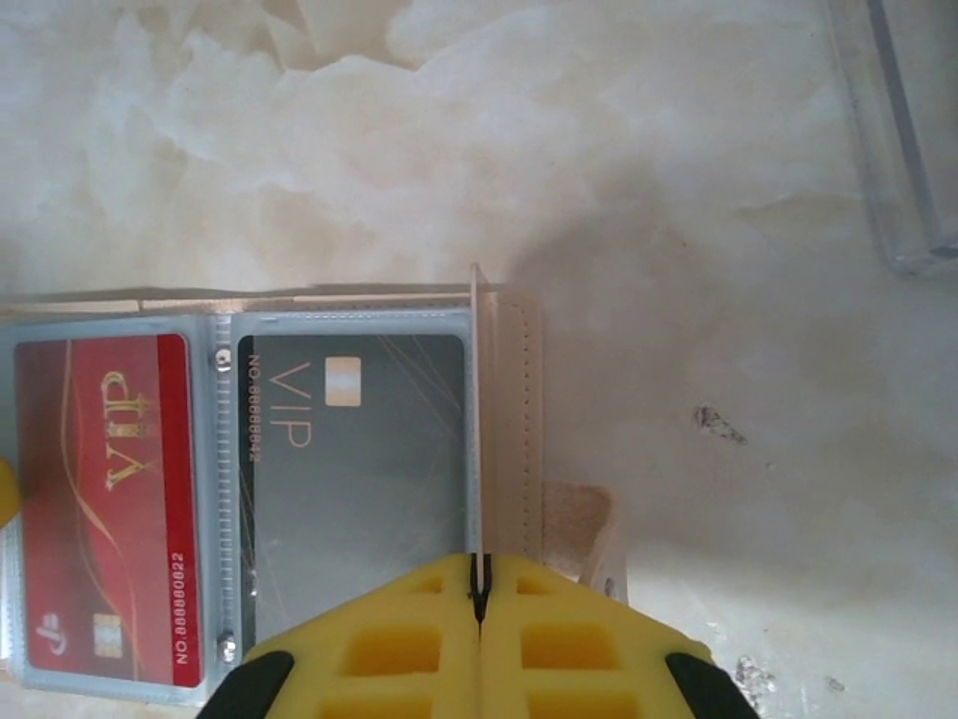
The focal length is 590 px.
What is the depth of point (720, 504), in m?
0.12
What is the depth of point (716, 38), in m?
0.12
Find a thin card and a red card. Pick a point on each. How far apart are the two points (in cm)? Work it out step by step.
Thin card: pixel (351, 420), depth ≈ 13.3 cm
Red card: pixel (101, 403), depth ≈ 14.6 cm
Gap across the image ≈ 6.6 cm
Depth gap = 14.6 - 13.3 = 1.3 cm
Straight-line distance = √(gap across the image² + depth gap²) = √(6.6² + 1.3²) = 6.7 cm
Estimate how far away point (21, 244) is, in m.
0.16
